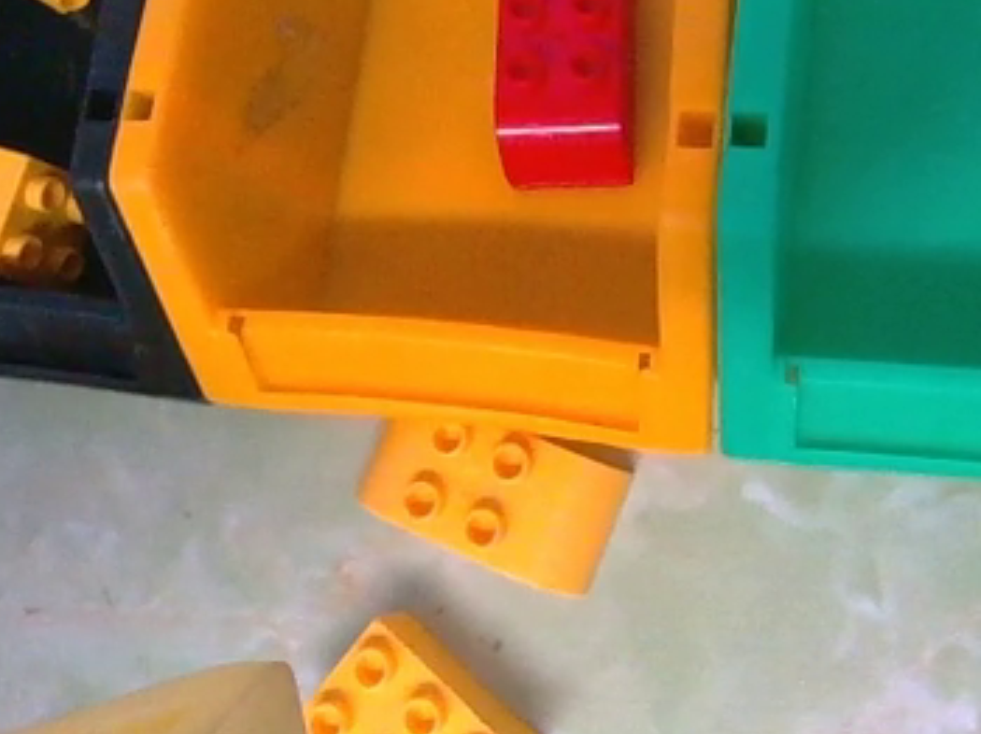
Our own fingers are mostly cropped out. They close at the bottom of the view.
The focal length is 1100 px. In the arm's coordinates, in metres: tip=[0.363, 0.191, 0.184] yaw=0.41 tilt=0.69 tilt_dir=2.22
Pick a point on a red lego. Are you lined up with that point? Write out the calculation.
Red lego: pixel (561, 1)
Going straight down, the gripper lands at: (795, 597)
Offset right in the image ≈ -0.048 m
Offset up in the image ≈ 0.143 m
Image right, in the arm's axes = (cos(yaw), sin(yaw)) = (cos(0.41), sin(0.41)) = (0.917, 0.399)
Image up, in the arm's axes = (-sin(yaw), cos(yaw)) = (-0.399, 0.917)
Move = offset right * image right + offset up * image up = -0.048 * (0.917, 0.399) + 0.143 * (-0.399, 0.917) = (-0.101, 0.112) m
New position = tip + move = (0.363, 0.191) + (-0.101, 0.112) = (0.262, 0.303) m
Distance to move = sqrt((-0.101)^2 + 0.112^2) = 0.151 m
Lined up (within 0.02 m)? 0.151 >= 0.02, so no
